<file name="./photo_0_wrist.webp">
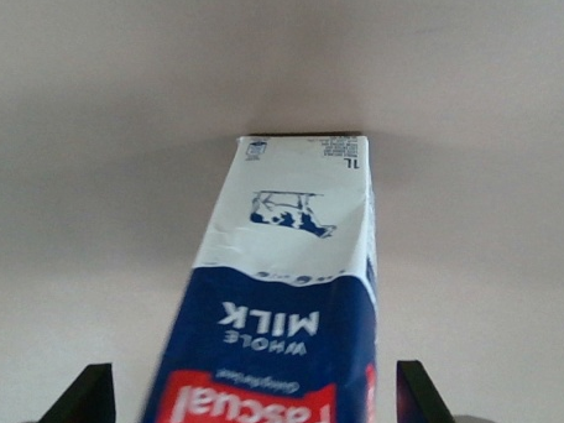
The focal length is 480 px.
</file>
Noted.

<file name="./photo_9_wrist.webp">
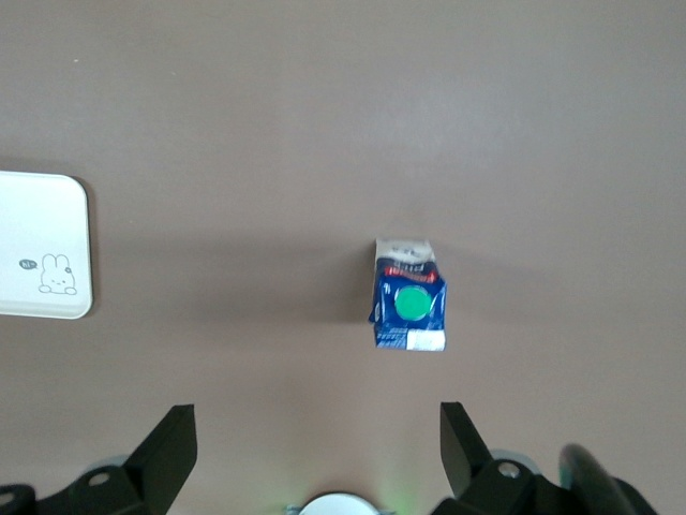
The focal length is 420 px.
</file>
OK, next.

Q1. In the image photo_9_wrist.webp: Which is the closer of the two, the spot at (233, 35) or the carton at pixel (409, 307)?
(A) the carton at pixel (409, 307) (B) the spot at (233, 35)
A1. (A)

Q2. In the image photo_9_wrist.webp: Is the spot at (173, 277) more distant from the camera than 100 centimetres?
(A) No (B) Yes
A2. (A)

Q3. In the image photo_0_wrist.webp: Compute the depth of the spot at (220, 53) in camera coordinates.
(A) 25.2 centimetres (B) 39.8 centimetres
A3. (A)

